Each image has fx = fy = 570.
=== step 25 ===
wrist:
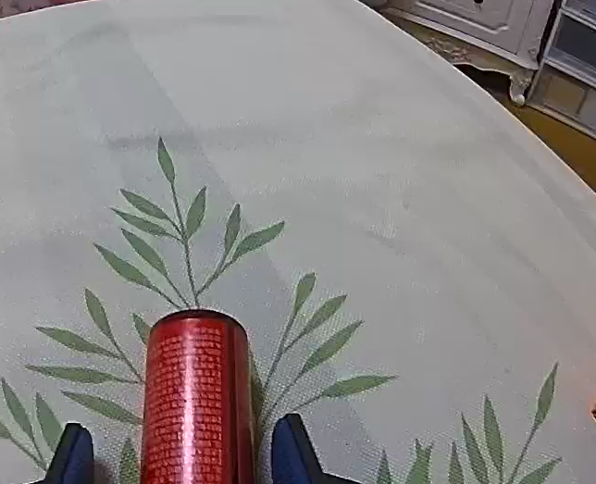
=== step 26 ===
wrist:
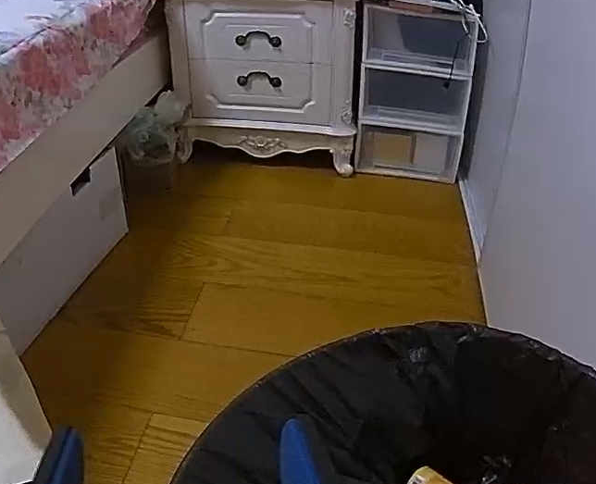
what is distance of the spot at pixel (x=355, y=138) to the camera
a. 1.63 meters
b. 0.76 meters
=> a.
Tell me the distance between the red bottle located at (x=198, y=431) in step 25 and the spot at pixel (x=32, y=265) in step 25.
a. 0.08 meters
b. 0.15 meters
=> a.
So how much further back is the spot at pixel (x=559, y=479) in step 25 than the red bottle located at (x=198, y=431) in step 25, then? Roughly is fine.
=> 0.03 meters
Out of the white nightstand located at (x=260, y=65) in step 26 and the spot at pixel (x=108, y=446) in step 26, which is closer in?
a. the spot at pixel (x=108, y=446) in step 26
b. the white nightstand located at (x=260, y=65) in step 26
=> a.
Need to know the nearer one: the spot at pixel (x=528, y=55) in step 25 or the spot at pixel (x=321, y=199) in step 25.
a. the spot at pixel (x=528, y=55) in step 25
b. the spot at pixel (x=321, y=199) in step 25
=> b.
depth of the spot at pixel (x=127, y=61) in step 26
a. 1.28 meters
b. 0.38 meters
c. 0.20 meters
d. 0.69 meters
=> a.
